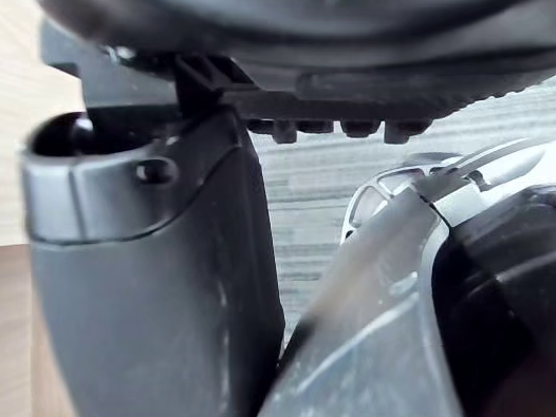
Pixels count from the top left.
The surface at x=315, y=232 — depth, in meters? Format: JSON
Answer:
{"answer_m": 0.639}
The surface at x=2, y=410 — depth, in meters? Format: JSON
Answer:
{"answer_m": 0.725}
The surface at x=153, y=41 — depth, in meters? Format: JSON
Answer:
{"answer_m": 0.050}
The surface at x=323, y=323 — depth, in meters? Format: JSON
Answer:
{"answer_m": 0.068}
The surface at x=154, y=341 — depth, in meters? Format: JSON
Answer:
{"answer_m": 0.056}
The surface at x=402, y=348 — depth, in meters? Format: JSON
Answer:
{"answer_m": 0.054}
